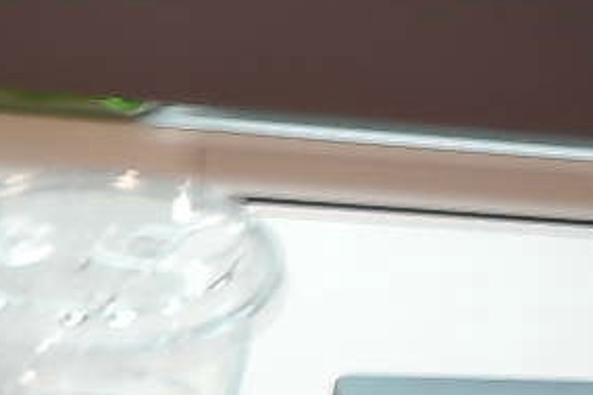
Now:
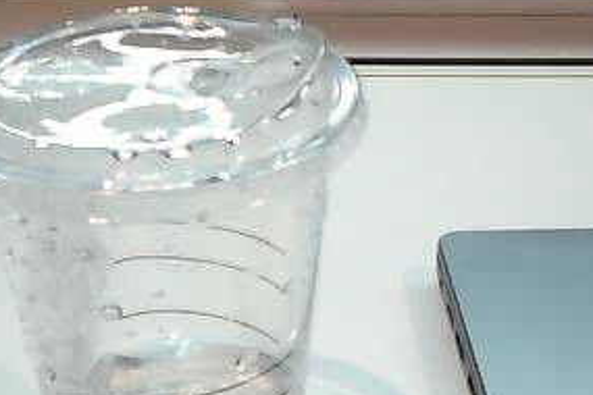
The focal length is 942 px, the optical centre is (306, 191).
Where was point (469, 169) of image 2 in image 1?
[361, 312]
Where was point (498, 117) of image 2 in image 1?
[388, 263]
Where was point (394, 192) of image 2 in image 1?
[291, 331]
